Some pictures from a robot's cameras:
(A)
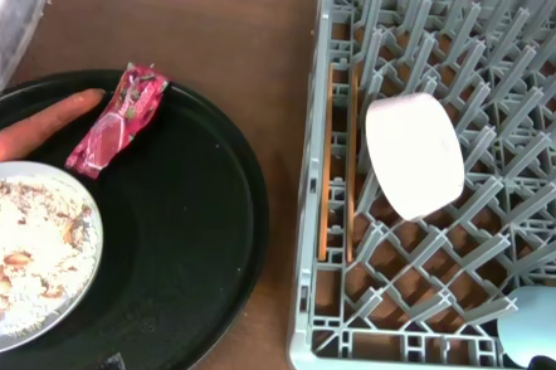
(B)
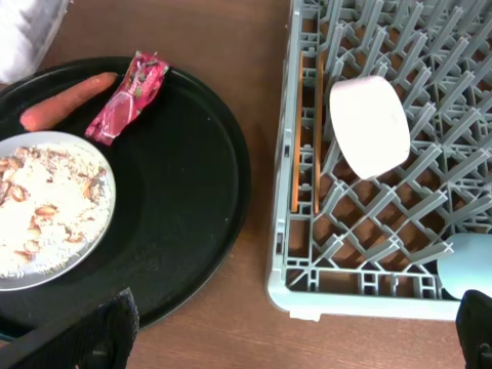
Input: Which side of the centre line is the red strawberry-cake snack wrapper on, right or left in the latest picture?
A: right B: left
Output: B
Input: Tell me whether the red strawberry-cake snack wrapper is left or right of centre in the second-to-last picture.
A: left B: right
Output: A
